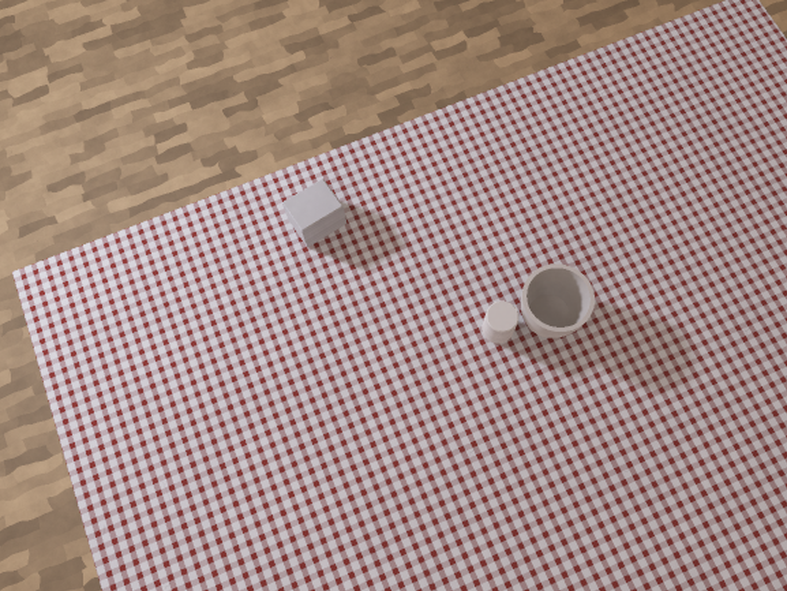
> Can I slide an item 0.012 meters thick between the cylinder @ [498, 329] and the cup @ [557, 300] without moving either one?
No.
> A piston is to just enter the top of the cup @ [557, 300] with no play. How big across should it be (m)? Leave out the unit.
0.067
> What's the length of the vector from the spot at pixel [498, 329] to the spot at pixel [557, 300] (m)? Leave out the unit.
0.097
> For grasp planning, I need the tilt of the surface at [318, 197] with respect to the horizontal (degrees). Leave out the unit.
0
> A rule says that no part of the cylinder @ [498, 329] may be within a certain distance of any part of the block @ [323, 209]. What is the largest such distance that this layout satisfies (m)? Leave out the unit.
0.198
